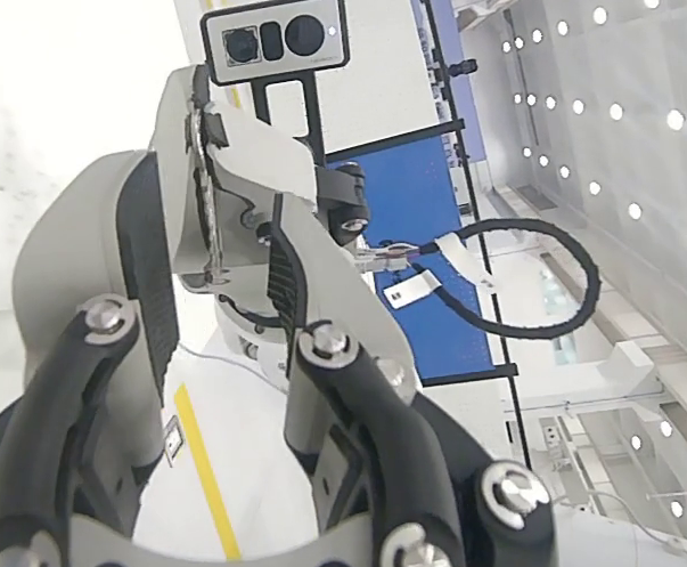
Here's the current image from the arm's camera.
Input: Check whether the distance from the camera to the point at (33, 494) is below 0.4 ft. (yes/no)
Output: Yes.
Input: How far does the camera sit from the point at (313, 378)?
Output: 0.3 ft.
Input: depth of the point at (207, 491)
Output: 6.7 ft.
Input: Given 0.2 ft, is the point at (434, 450) nearer the camera than that? (yes/no)
Output: No.
Input: What's the distance from my viewpoint to the point at (630, 112)?
Output: 18.3 ft.
Input: Looking at this photo, what's the depth of the point at (446, 170)?
Output: 10.2 ft.
Input: i need the depth for the point at (591, 82)
Output: 19.5 ft.
